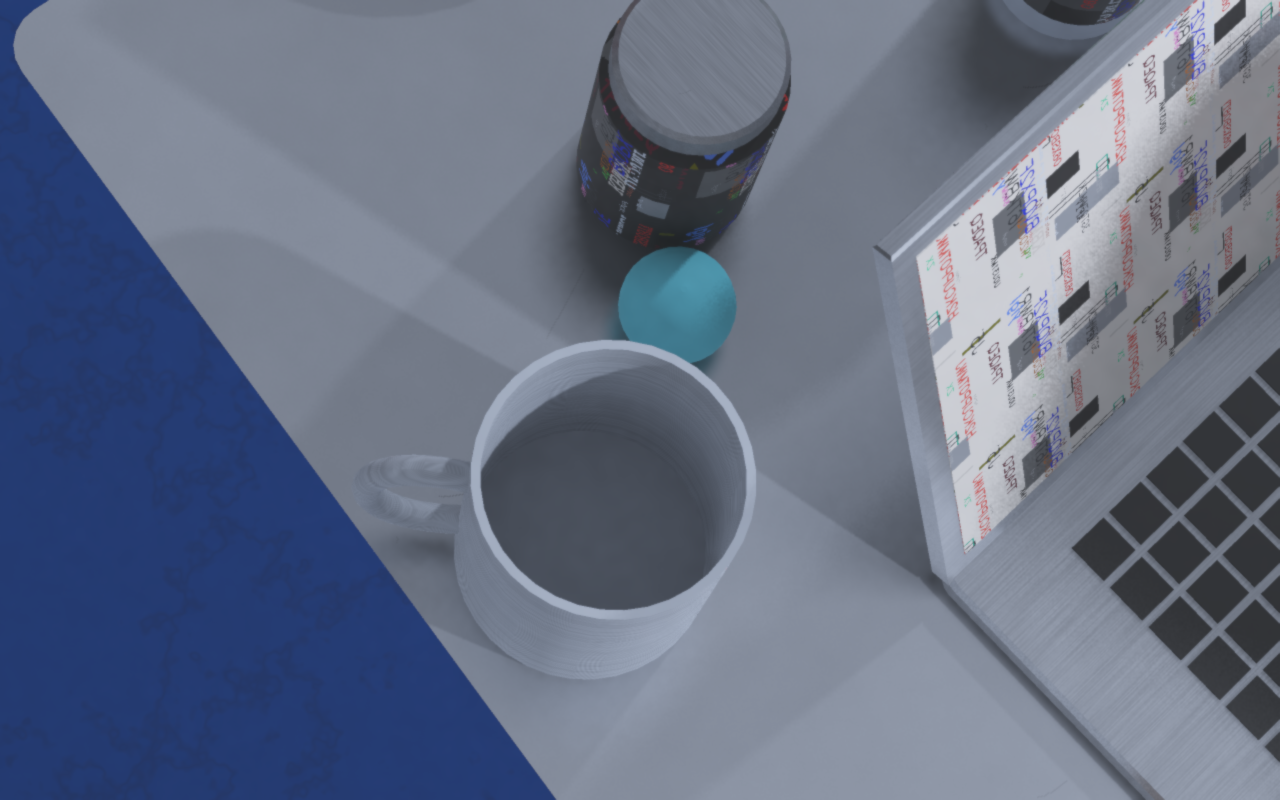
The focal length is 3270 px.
Q: In three-dimensional space, how far apart are the jar @ (682, 117) and the ball @ (678, 303)? I need it in m. Round it.
A: Approximately 0.09 meters
Q: what is distance of the jar @ (682, 117) to the camera
I need it in m. Round it.
A: Approximately 1.05 meters
Q: Estimate how far from the lens the ball @ (678, 303) is. I need it in m. Round it.
A: Approximately 1.12 meters
Q: Who is nearer to the camera, the spot at pixel (10, 765) or the spot at pixel (1032, 263)?
A: The spot at pixel (1032, 263)
Q: I want to know how far the mug @ (587, 506) is from the camera. I need it in m. Round it.
A: Approximately 1.13 meters
Q: Straight-line distance, the spot at pixel (513, 213) to the spot at pixel (600, 330)? I need it in m. Round it.
A: Approximately 0.05 meters
Q: What distance is the spot at pixel (1251, 138) from the camera at? I need it in m. Round it.
A: Approximately 1.08 meters
Q: Estimate depth: the spot at pixel (539, 667). I need it in m. Round it.
A: Approximately 1.12 meters
